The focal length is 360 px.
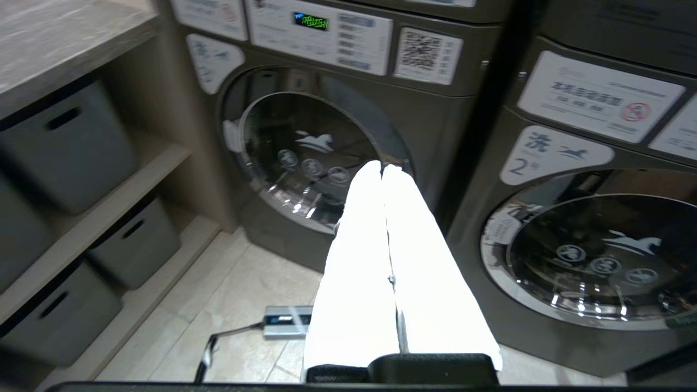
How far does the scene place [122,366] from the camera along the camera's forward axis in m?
1.130

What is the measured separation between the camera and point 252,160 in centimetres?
101.5

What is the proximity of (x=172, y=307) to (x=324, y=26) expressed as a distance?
1.096 m

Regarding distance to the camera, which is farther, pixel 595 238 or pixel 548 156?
pixel 595 238

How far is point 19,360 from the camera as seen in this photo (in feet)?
3.519

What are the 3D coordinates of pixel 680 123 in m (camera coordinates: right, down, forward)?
(0.493, -0.111, 0.527)

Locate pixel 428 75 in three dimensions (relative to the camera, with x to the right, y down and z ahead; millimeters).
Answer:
(144, -222, 644)

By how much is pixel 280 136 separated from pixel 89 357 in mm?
927

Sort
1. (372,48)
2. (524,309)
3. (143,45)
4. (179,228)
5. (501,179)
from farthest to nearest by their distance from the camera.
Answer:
(179,228) > (524,309) > (143,45) > (501,179) > (372,48)

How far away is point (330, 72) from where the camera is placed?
704mm

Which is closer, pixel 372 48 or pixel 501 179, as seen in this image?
pixel 372 48

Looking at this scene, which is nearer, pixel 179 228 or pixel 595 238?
pixel 595 238

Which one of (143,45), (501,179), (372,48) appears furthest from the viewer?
(143,45)

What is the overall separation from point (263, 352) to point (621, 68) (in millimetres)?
1172

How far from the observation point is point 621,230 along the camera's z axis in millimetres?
721

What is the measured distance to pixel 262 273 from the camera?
135.4 cm

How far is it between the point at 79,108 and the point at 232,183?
44.6cm

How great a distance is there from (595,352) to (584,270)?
0.386 meters

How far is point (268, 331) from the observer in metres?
1.179

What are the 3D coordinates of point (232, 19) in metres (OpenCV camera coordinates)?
(-0.228, -0.353, 0.704)

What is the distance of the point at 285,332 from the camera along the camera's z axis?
118.0cm

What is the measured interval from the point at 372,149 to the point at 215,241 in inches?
34.97

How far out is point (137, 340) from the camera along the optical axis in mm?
1183
